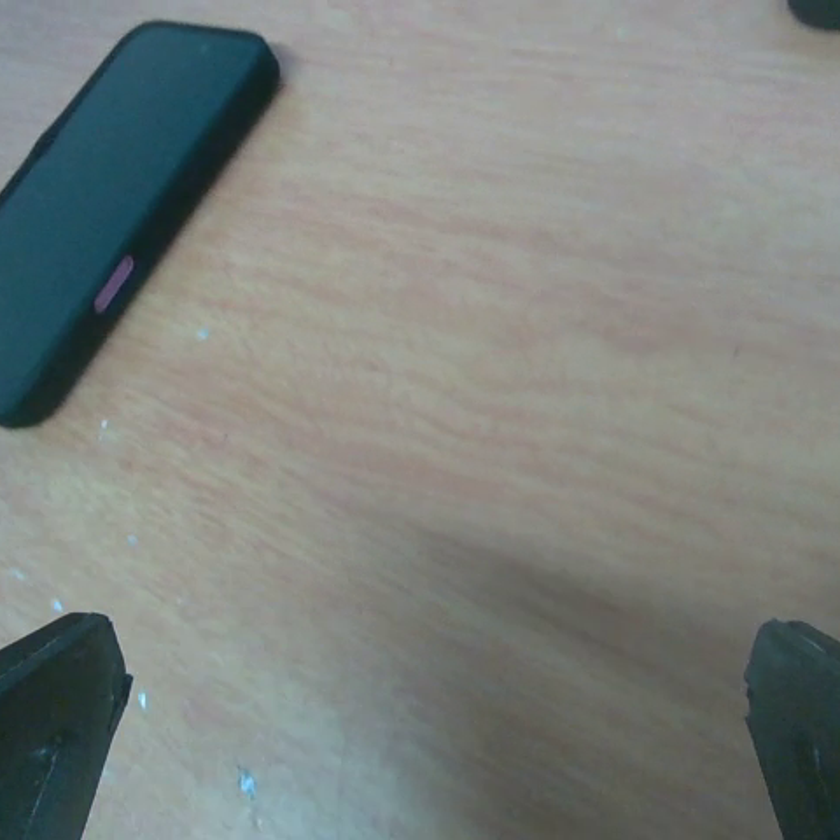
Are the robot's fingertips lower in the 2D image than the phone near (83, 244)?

yes

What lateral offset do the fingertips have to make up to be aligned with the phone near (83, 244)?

108 mm to the left

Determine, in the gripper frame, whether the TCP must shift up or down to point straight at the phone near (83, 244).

up

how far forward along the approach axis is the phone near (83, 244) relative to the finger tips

141 mm

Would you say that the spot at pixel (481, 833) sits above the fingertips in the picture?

no

